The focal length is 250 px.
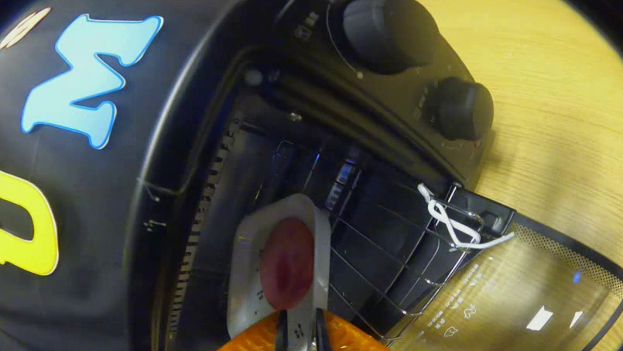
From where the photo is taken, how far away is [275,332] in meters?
0.09

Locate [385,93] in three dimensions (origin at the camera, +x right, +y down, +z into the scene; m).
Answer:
(0.027, -0.036, 0.086)

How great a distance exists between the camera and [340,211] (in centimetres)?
21.2

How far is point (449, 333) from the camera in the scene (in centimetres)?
12.1

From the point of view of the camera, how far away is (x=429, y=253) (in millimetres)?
129

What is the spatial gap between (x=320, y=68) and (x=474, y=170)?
0.12 m

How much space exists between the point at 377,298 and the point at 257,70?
16.5 centimetres

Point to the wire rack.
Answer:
[390,252]

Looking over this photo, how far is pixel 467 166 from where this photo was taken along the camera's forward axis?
129mm

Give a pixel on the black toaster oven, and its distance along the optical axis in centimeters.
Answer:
(297,104), 8.0 centimeters

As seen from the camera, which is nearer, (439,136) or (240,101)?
(240,101)

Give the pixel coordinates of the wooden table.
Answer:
(576,120)

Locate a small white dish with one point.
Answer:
(252, 259)

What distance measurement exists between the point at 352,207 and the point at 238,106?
0.15 meters

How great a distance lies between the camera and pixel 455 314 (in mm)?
126

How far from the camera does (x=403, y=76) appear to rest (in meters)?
0.09

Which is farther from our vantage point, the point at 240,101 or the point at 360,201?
the point at 360,201

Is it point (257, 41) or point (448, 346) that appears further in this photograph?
point (448, 346)

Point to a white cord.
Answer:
(457,229)

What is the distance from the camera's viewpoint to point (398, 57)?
76 mm

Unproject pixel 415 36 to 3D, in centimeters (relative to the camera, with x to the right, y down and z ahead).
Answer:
(4.0, -6.4, 7.4)

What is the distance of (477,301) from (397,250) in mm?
76
